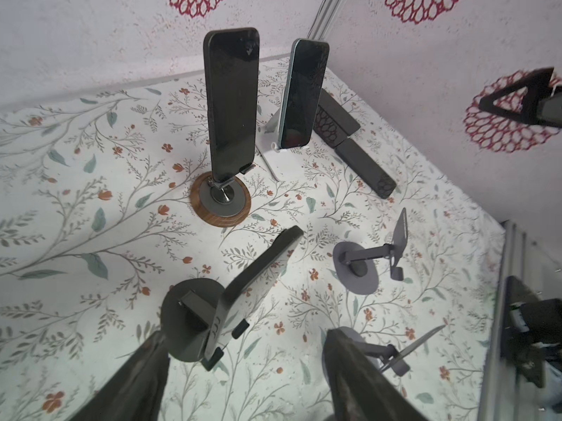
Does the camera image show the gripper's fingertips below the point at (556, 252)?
Yes.

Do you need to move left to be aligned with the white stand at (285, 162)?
No

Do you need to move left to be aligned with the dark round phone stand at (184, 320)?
Yes

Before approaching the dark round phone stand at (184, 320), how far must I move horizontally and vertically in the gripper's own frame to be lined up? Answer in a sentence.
Aligning the claw with the dark round phone stand at (184, 320) in the gripper's own frame takes 71 millimeters to the left and 136 millimeters down.

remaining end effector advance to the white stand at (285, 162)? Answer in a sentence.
Looking down the gripper's axis, the fingertips are behind the white stand at (285, 162) by 369 millimeters.

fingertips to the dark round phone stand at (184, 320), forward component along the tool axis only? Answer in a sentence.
The approach depth from the fingertips to the dark round phone stand at (184, 320) is about 123 millimeters.

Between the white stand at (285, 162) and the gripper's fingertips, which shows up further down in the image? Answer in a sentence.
The gripper's fingertips are further down in the image.

